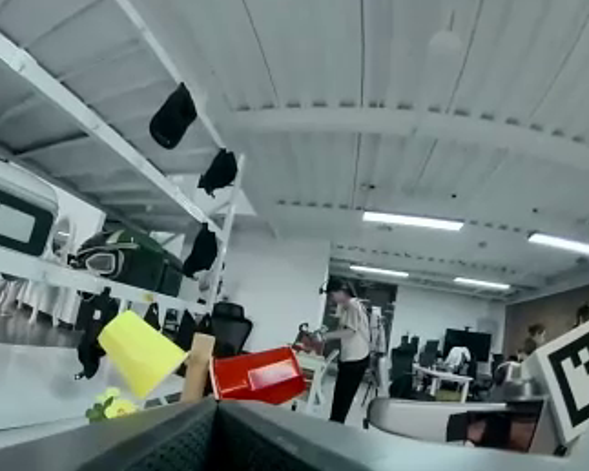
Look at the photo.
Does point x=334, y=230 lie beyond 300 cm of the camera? Yes.
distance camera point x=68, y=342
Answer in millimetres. The depth is 2299 mm.
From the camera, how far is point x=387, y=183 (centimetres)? Around 346.1 cm.
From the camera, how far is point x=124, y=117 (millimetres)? Somewhere near 1168 mm.
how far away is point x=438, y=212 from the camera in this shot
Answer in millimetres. About 3900 mm.
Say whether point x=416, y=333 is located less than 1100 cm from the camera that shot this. Yes.
